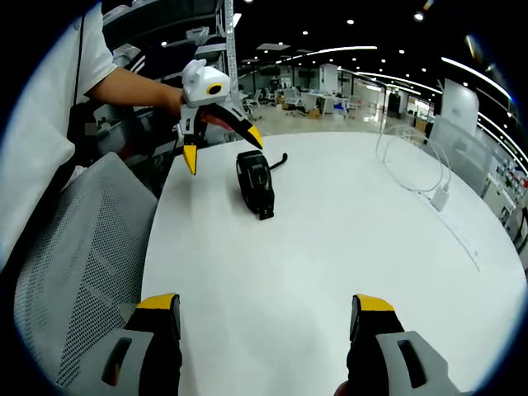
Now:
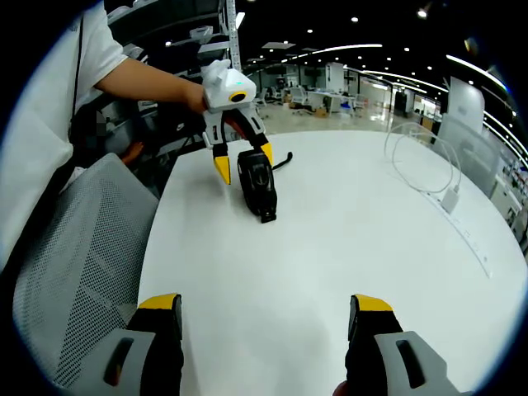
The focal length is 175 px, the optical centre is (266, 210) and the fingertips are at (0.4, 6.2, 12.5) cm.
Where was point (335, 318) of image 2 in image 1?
[332, 316]
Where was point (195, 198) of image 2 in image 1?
[194, 197]
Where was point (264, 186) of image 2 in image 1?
[262, 186]
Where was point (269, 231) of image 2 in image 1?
[266, 229]
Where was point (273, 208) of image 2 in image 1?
[270, 206]
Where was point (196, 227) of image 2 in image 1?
[195, 226]
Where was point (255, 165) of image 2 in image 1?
[254, 165]
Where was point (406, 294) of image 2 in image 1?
[400, 292]
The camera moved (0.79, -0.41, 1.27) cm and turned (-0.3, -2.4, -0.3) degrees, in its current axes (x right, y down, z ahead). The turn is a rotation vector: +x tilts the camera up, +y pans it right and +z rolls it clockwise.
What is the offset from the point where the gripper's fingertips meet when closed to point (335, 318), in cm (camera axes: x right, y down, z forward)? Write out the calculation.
Same point in image 1: (332, 316)
Lens distortion: too large to triangulate
Depth by eye ≈ 14.5 cm
Right of the camera ≈ 7.1 cm
Down from the camera ≈ 11.1 cm
From the fingertips = (right, down, depth) − fingertips = (7.1, 11.1, 14.5) − (0.4, 6.2, 12.5) = (6.7, 4.9, 2.0) cm
Is that point where the fingertips would close? no
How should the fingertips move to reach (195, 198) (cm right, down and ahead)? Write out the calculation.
Same point in image 1: (194, 197)
Lens distortion: small
Without the rotation = (194, 197) rotated by (0.3, 2.4, 0.3) degrees = (202, 196)
Disparity in x = 202 − 195 = 7 px, too small to triangulate
Depth by eye ≈ 31.9 cm
Right of the camera ≈ -13.9 cm
Down from the camera ≈ -2.3 cm
From the fingertips = (right, down, depth) − fingertips = (-13.9, -2.3, 31.9) − (0.4, 6.2, 12.5) = (-14.3, -8.5, 19.4) cm
Is that point where the fingertips would close? no
